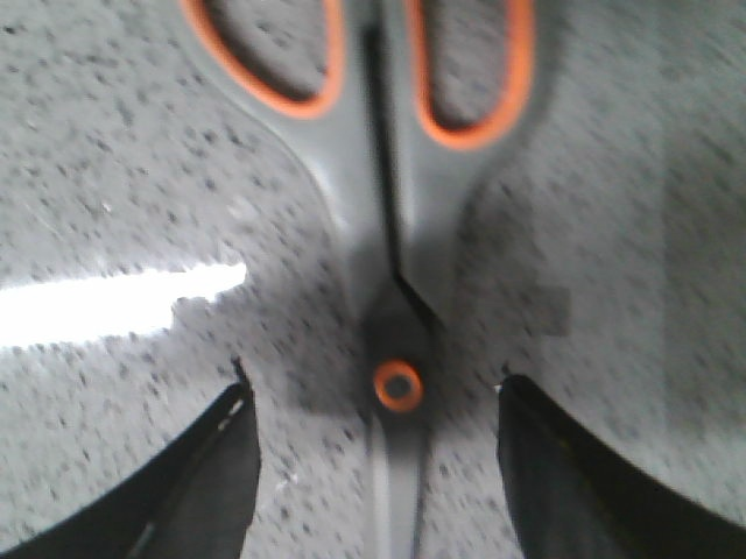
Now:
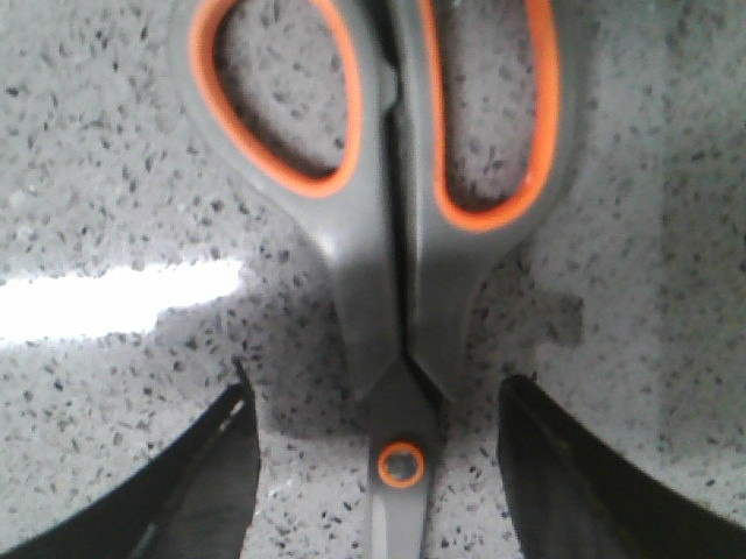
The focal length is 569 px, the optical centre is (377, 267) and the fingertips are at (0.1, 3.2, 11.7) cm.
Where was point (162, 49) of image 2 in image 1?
out of view
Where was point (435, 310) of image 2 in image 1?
[423, 231]
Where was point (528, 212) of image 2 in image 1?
[507, 129]
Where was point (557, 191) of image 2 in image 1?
[534, 108]
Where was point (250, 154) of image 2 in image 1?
[237, 77]
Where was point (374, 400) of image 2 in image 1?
[369, 321]
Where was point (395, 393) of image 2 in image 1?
[389, 314]
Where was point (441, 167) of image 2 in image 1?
[420, 84]
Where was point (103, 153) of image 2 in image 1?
[98, 86]
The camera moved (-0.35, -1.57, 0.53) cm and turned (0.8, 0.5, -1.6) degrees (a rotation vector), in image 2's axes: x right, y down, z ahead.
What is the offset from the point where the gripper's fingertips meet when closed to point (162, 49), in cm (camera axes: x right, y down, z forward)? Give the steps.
Match in image 1: out of view, so can't triangulate
Estimated depth ≈ 11.9 cm
Right of the camera = (x − centre x) × depth / focal length = (162 − 377) × 11.9 / 569 = -4.5 cm
Down from the camera = (y − centre y) × depth / focal length = (49 − 267) × 11.9 / 569 = -4.6 cm
From the fingertips = (right, down, depth) − fingertips = (-4.5, -4.6, 11.9) − (0.1, 3.2, 11.7) = (-4.6, -7.8, 0.2) cm
Would closing now pinch that exact spot? no
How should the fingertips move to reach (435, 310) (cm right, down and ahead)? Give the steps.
Match in image 1: (423, 231)
Lens distortion: small
Corrected for the turn = (423, 231) rotated by (-0.8, -0.5, 1.6) degrees = (419, 240)
Parallax in y = 240 − 310 = -70 px
Pixels from centre = 240 − 267 = -27 px
Depth = (focal length × move down − pixels from centre × move ahead) / parallax = (569 × (-1.57) − (-27) × 0.53) / (-70) = (-893.33 − (-14.31)) / (-70) = -879.02 / (-70) = 12.6 cm
Right of the camera = (x − centre x) × depth / focal length = (435 − 377) × 12.6 / 569 = 1.3 cm
Down from the camera = (y − centre y) × depth / focal length = (310 − 267) × 12.6 / 569 = 1.0 cm
From the fingertips = (right, down, depth) − fingertips = (1.3, 1.0, 12.6) − (0.1, 3.2, 11.7) = (1.2, -2.2, 0.9) cm
Would closing now pinch that exact spot? no
